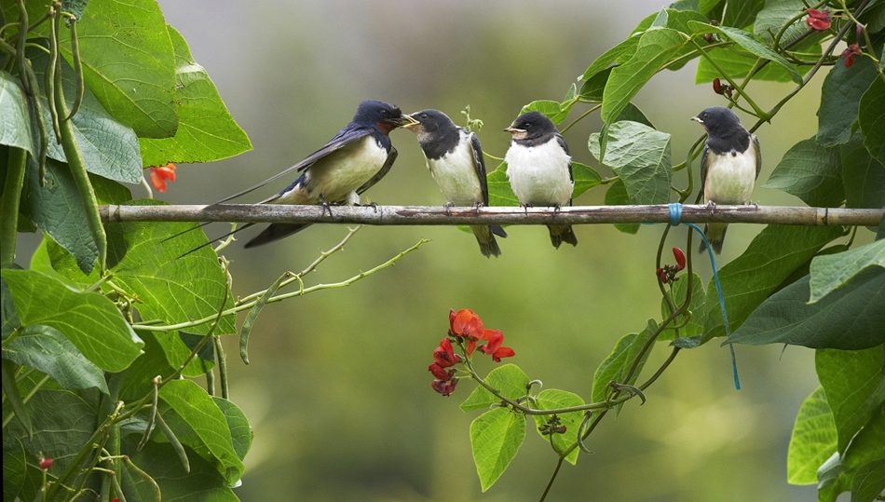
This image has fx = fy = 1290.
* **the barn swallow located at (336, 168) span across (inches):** 2
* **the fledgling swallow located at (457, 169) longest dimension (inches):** 5
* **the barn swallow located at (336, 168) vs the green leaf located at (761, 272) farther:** barn swallow
